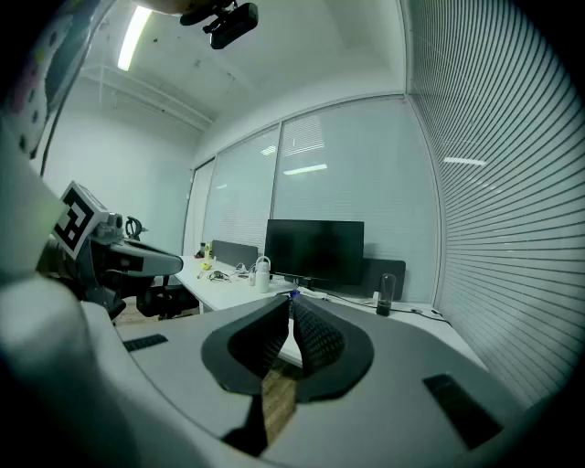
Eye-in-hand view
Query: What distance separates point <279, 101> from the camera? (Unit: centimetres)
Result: 141.9 centimetres.
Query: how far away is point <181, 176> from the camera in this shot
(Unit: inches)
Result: 92.6 inches.
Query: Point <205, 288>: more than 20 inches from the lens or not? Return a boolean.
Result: True
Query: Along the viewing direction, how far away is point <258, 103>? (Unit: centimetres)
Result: 166.4 centimetres.
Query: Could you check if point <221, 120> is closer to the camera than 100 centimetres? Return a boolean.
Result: False
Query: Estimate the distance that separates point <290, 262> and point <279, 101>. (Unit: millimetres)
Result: 1980 millimetres.
